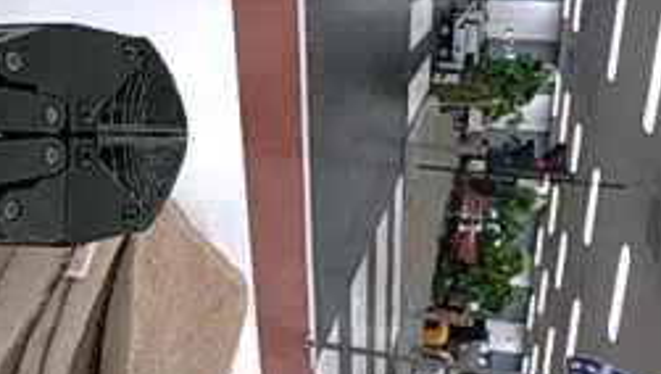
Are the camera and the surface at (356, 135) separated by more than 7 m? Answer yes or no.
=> No
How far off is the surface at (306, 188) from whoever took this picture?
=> 3.46 m
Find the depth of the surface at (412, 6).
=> 6.27 m
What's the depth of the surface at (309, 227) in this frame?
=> 3.58 m
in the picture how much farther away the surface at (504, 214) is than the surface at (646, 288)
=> 6.40 m
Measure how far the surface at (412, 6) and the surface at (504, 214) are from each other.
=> 6.93 m
